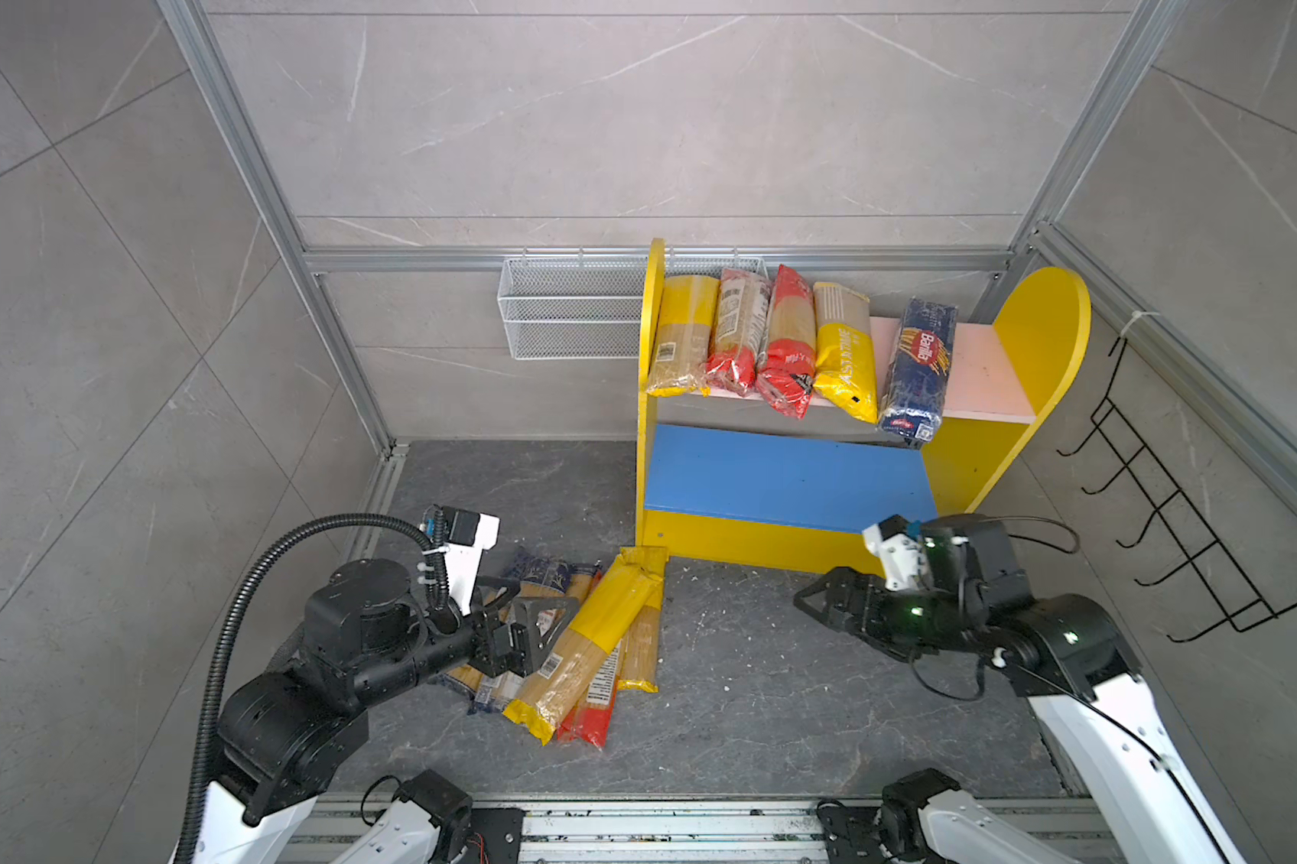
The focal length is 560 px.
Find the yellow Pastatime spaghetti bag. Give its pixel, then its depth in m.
(850, 382), 0.681 m
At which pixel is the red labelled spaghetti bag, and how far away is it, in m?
(738, 375), 0.686 m
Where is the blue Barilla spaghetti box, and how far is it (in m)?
(915, 399), 0.654 m
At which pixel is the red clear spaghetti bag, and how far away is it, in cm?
(587, 722), 80.8 cm
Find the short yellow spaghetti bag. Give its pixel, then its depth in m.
(640, 651), 0.893 m
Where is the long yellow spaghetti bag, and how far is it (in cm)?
(541, 702), 80.5 cm
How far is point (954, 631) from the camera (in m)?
0.513
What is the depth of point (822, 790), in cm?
79.2
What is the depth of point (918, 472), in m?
0.990
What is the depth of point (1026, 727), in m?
0.849
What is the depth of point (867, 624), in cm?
56.5
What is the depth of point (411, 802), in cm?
64.5
